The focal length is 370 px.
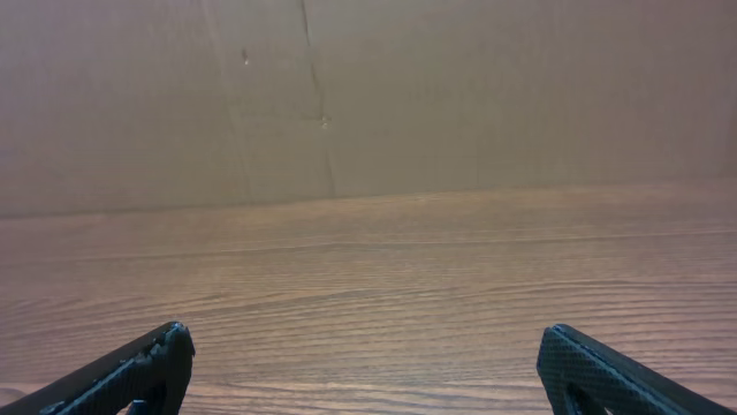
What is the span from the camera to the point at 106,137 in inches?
25.02

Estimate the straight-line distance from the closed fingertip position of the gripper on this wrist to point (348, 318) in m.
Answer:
0.290

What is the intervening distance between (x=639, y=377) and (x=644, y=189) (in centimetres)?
61.8

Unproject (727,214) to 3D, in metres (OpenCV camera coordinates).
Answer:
(0.459, 0.012, 0.470)

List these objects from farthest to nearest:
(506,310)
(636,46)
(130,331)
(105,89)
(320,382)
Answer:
(105,89) → (636,46) → (130,331) → (506,310) → (320,382)

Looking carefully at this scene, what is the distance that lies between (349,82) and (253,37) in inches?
6.04

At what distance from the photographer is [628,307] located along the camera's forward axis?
13.62 inches

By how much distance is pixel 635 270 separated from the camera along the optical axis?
39.2 centimetres

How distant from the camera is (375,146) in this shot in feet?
1.976

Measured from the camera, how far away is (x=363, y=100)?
572 mm

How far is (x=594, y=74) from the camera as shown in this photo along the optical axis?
1.724 ft

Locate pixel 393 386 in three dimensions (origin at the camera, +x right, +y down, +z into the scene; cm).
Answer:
(2.2, 14.4, 29.7)

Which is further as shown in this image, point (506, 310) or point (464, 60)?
point (464, 60)

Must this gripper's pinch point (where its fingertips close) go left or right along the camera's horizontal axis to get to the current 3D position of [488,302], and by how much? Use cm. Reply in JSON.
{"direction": "right", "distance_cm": 12.4}

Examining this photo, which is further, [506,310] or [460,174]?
[460,174]

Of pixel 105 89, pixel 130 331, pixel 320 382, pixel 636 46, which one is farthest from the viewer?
pixel 105 89

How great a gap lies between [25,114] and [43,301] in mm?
371

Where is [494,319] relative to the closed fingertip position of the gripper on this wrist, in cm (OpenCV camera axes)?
(12.2, 7.2, 25.5)

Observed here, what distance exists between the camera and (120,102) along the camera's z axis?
60.5cm

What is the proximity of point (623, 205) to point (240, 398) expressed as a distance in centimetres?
53.6

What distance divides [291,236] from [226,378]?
0.243 metres

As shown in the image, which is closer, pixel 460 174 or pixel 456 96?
pixel 456 96

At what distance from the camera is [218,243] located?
1.789 ft

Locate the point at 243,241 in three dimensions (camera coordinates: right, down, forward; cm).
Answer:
(-17.7, 5.2, 54.4)

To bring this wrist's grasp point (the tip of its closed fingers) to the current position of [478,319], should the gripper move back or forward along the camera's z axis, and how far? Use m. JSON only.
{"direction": "forward", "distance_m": 0.258}

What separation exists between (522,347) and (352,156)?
38.9 cm

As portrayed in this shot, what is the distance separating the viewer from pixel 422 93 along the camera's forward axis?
560 mm
